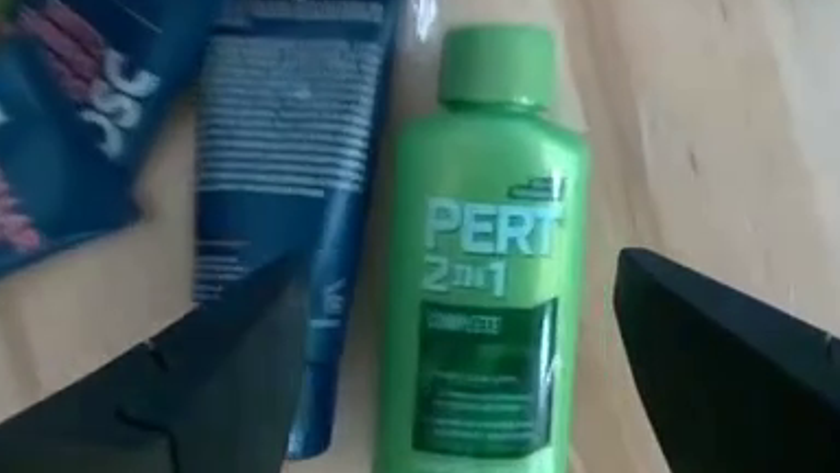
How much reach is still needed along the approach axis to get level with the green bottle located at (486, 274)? ~17 millimeters
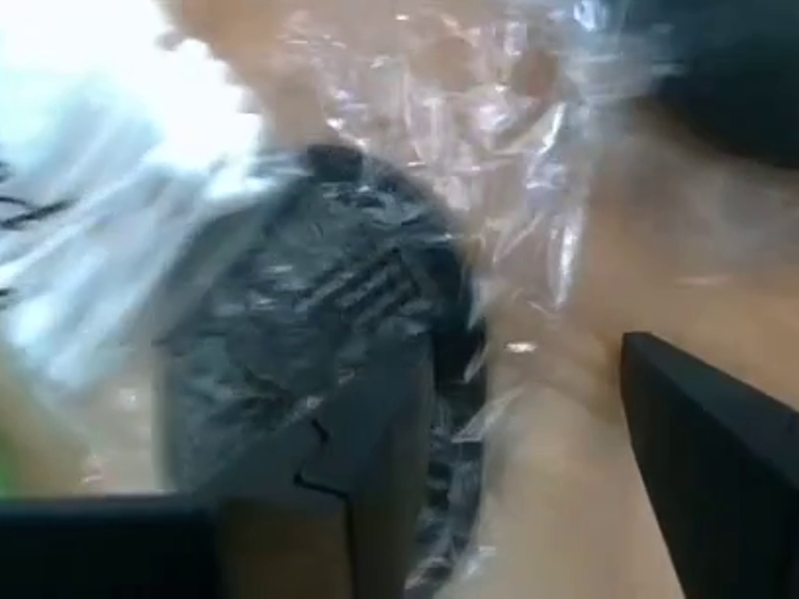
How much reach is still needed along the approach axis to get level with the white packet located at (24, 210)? ~27 millimeters
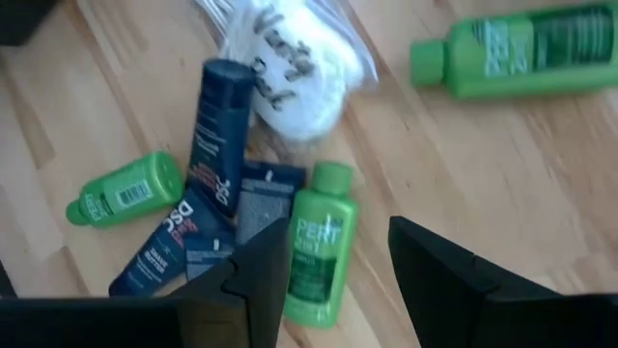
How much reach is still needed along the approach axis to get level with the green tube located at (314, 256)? ~49 millimeters
